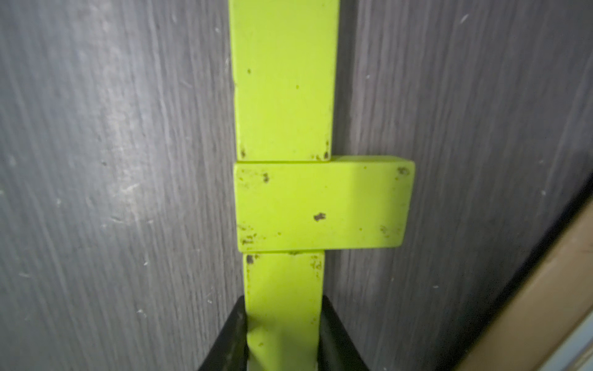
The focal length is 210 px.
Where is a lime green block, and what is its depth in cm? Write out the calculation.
Location: (283, 34)
Endpoints: (234, 80), (334, 80)
Size in pixels = 334 − 234 = 100 px
True size ≈ 2.9 cm
Depth = focal length × true size / size in pixels = 210 × 2.9 / 100 = 6.1 cm
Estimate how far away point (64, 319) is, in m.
0.090
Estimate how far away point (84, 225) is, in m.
0.081
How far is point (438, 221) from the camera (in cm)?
8.9
